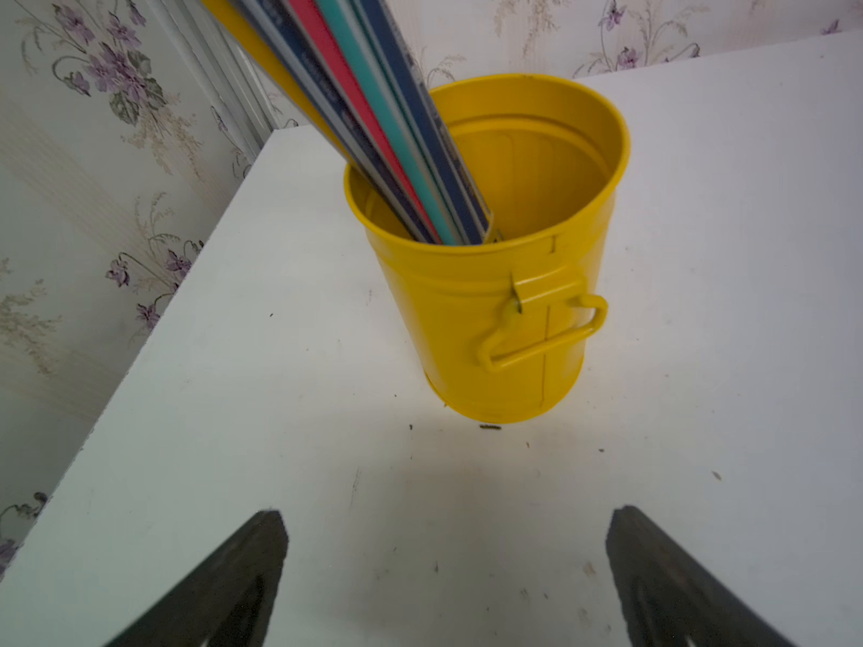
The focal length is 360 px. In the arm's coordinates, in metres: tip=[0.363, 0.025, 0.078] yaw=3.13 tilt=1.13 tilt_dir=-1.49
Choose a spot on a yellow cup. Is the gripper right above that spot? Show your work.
Yellow cup: at (497, 269)
Where the gripper would land: (480, 558)
Gap right in the image ~ 0.020 m
Gap up in the image ~ 0.053 m
Image right, in the arm's axes = (cos(yaw), sin(yaw)) = (cos(3.13), sin(3.13)) = (-1.000, 0.012)
Image up, in the arm's axes = (-sin(yaw), cos(yaw)) = (-0.012, -1.000)
Move = gap right * image right + gap up * image up = 0.020 * (-1.000, 0.012) + 0.053 * (-0.012, -1.000) = (-0.021, -0.053) m
New position = tip + move = (0.363, 0.025) + (-0.021, -0.053) = (0.342, -0.028) m
Distance to move = sqrt((-0.021)**2 + (-0.053)**2) = 0.057 m
Lined up (within 0.02 m)? 0.057 >= 0.02, so no
